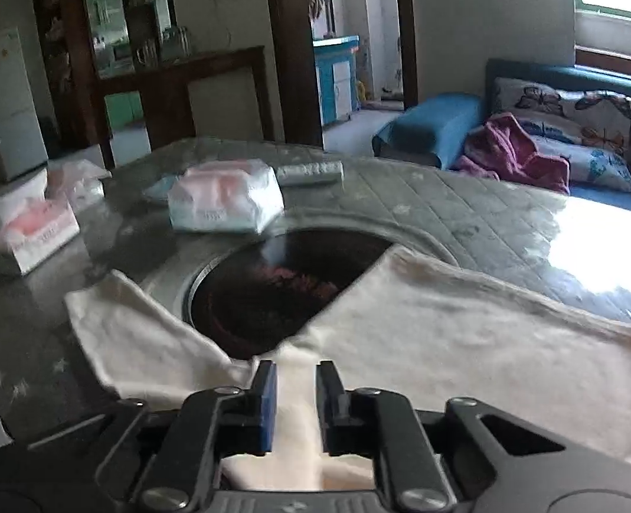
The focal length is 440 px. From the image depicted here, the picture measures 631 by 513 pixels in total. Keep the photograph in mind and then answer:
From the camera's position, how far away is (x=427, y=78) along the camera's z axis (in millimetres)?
1982

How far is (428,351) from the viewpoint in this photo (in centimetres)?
32.1

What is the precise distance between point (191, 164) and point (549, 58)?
1.684 metres

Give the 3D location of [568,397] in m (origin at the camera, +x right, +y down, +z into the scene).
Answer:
(0.177, 0.096, 0.257)

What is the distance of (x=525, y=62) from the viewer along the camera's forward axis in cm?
167.4

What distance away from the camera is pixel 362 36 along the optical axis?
4.003 m

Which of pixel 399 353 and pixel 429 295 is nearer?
pixel 399 353

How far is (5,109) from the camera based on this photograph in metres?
3.187

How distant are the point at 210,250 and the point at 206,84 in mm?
2506

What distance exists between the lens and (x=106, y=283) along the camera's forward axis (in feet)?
1.403

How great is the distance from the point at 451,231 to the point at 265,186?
0.734 ft

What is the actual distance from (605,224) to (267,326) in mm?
436

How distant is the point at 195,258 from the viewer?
1.590ft

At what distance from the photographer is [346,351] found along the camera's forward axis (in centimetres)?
33.1

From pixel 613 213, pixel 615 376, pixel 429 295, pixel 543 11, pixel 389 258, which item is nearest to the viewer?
pixel 615 376

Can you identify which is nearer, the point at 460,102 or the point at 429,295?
the point at 429,295

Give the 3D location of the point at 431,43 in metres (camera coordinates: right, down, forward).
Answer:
(0.567, -1.019, 1.888)

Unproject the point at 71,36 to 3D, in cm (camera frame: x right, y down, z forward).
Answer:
(-239.1, -221.3, 348.9)

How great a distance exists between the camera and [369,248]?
0.476 meters

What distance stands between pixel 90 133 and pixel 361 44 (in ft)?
9.202

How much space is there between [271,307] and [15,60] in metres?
4.350

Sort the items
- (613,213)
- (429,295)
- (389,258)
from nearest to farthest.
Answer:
1. (429,295)
2. (389,258)
3. (613,213)

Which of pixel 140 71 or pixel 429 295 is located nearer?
pixel 429 295
